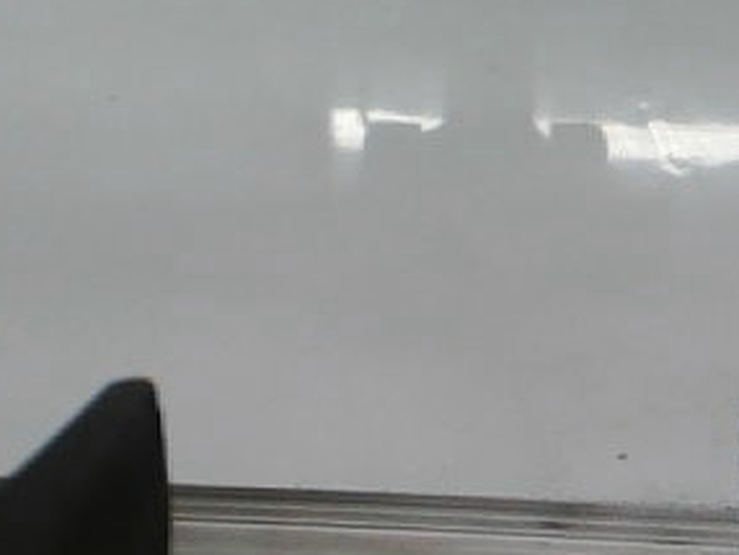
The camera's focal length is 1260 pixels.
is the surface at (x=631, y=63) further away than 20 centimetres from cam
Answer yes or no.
Yes.
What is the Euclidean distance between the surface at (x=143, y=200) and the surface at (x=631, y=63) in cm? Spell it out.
Twelve centimetres.
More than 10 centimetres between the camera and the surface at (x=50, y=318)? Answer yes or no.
Yes.
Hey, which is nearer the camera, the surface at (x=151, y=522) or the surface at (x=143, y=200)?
The surface at (x=151, y=522).
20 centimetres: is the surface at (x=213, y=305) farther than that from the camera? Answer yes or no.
Yes.
